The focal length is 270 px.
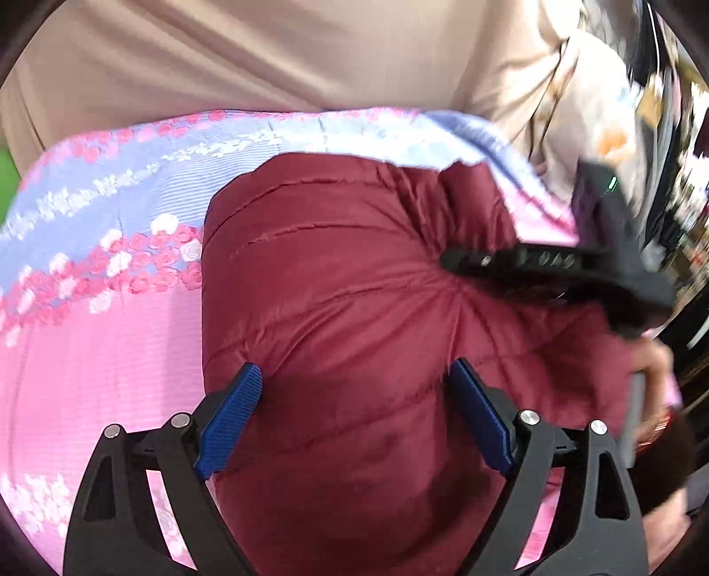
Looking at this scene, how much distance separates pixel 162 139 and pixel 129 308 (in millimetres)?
352

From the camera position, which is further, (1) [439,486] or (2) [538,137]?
(2) [538,137]

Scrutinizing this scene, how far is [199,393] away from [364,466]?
14.6 cm

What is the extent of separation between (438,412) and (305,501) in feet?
0.212

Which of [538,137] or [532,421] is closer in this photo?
[532,421]

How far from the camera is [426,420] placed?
9.9cm

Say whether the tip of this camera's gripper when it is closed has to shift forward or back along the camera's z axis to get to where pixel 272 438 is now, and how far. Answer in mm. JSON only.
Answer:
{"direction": "back", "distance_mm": 34}

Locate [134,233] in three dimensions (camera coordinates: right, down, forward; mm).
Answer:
(-282, -80, 258)

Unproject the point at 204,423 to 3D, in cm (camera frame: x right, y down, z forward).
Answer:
(-4.6, 3.9, 6.8)

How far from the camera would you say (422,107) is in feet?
1.723

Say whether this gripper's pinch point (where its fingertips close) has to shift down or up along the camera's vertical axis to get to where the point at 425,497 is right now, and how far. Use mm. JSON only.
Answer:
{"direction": "down", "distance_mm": 41}

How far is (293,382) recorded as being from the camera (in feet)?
0.348

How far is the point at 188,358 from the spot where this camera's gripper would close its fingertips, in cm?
14.9

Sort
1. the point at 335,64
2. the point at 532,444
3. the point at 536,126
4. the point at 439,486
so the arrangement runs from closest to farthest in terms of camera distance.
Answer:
the point at 532,444 → the point at 439,486 → the point at 335,64 → the point at 536,126

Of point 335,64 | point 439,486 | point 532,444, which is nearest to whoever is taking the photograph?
point 532,444

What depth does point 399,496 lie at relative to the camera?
0.079 m

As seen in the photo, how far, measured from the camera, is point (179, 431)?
0.061 m

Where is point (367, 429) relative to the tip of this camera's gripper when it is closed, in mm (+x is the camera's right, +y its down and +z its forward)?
(6, 16, -36)

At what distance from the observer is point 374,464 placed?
0.283 ft

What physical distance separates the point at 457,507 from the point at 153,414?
20.3 cm

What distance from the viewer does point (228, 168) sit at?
1.049 feet

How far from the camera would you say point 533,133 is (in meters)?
0.494

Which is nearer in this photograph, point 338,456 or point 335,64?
point 338,456

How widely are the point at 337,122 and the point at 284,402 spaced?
0.521m

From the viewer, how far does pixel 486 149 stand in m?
0.466

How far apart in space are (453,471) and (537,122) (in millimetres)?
765

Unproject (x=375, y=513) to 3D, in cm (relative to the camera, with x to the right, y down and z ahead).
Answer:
(0.8, 7.8, 7.4)
